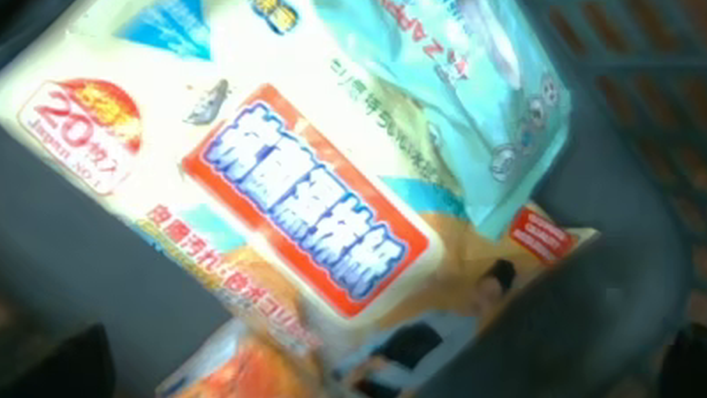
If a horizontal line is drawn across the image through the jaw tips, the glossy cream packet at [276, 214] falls above it.
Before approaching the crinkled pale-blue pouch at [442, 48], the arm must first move 22 mm right and 15 mm up.
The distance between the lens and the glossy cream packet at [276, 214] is 208 mm.
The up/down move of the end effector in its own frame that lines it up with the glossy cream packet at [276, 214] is 39 mm down.
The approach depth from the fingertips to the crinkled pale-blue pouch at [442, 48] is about 134 mm.
